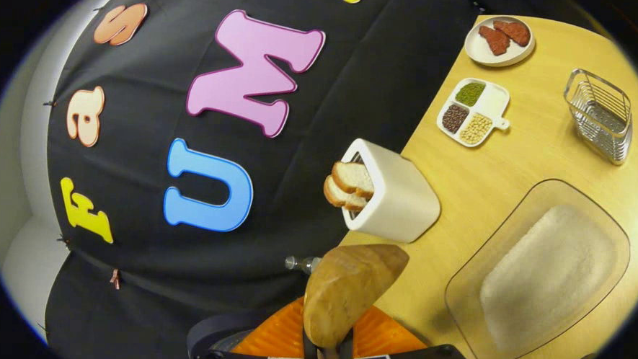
Of the point at 403,114 and the point at 493,103, the one with the larger depth is the point at 403,114.
The point at 145,272 has a depth from the camera of 68 cm.
Of the point at 502,234 and the point at 380,334, the camera is farther from the point at 502,234.
In camera coordinates, the point at 232,67 has a depth of 53 cm.
Along the camera's viewing axis, the point at 171,197 is 65 cm out.
The vector from the point at 493,103 to the point at 403,114 has a length of 33 cm.
